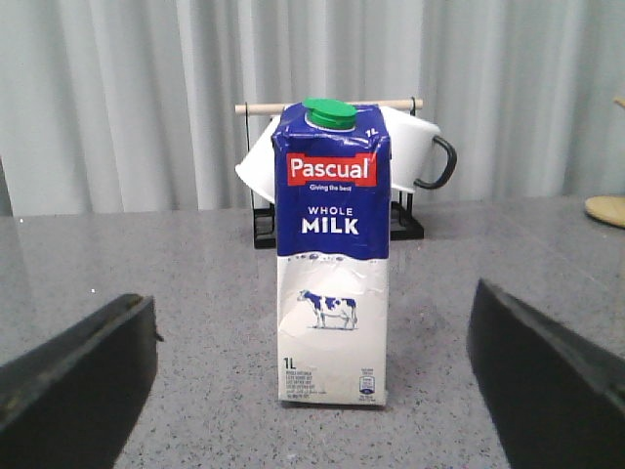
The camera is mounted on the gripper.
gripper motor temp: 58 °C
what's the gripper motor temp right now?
The gripper motor is at 58 °C.
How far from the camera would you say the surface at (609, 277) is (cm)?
51.2 centimetres from the camera.
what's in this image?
A blue and white carton of Pascual whole milk stands on a speckled gray counter, with white mugs on a rack behind it and two dark gripper fingers at the sides.
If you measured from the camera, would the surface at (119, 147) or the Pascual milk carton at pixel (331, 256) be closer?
The Pascual milk carton at pixel (331, 256) is closer to the camera.
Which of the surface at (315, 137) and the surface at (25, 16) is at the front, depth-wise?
I'd say the surface at (315, 137).
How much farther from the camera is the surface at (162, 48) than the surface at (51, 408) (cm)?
Depth difference is 64.7 centimetres.
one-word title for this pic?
Milk
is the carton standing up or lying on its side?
It's standing upright.
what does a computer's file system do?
It organizes how files are stored, named and found on a drive.
